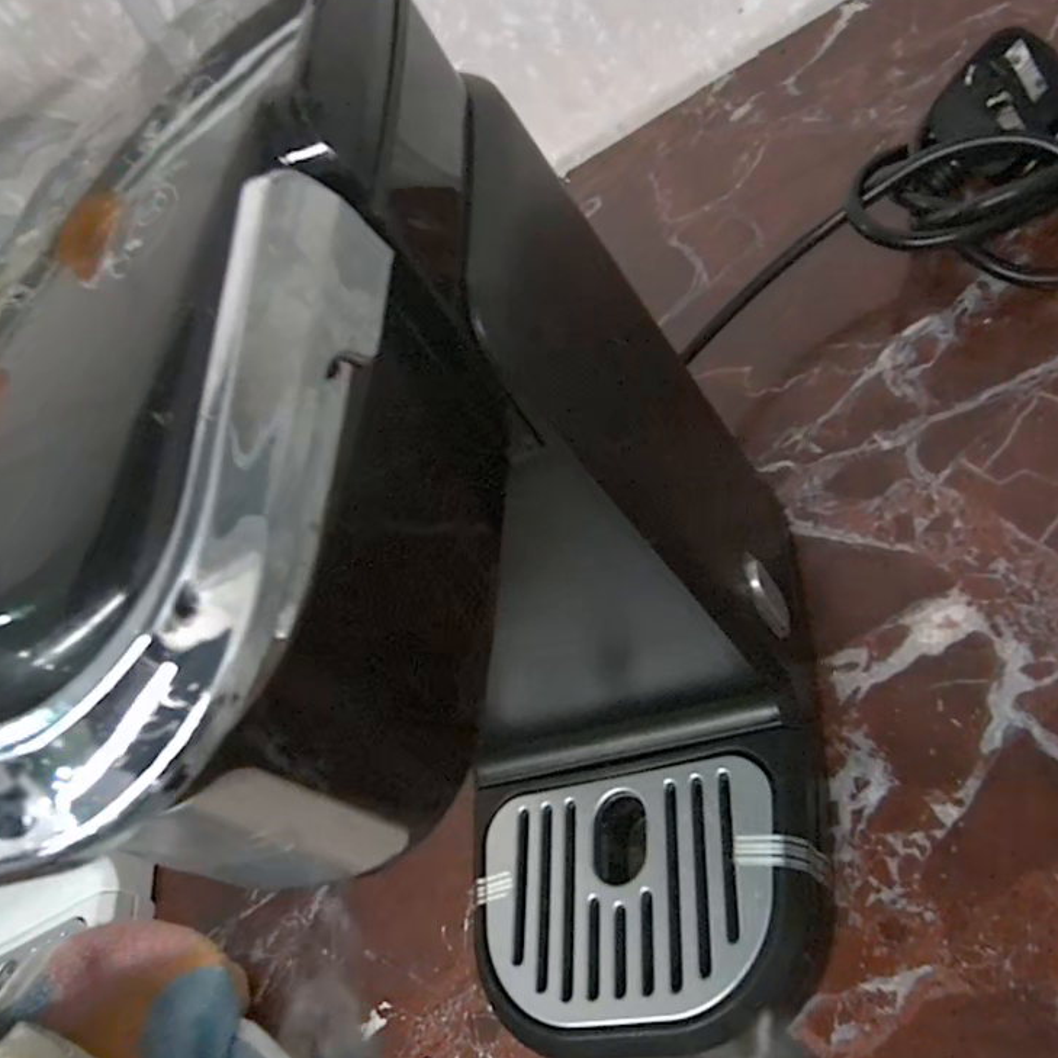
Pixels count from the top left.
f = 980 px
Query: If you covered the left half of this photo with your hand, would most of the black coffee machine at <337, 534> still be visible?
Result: No.
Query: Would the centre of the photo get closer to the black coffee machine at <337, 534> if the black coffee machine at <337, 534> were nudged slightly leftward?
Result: No.
